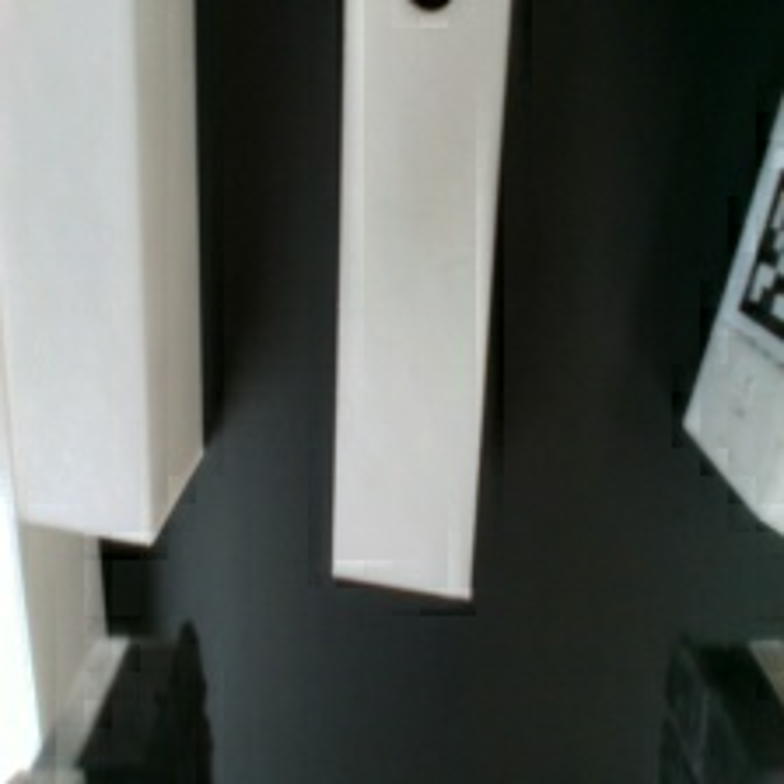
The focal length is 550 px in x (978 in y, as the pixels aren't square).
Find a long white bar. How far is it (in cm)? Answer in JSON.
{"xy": [421, 92], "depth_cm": 10.5}
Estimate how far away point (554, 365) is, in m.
0.143
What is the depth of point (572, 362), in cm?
14.3
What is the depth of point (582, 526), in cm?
15.0
